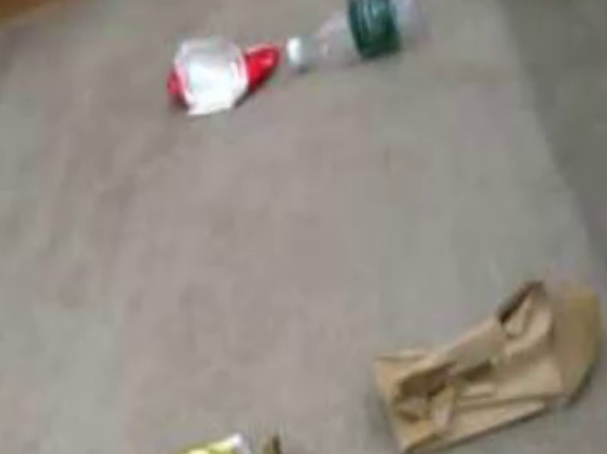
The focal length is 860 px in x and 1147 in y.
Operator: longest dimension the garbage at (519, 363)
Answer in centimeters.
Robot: 17.7 centimeters
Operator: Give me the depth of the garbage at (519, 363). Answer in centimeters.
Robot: 66.3 centimeters
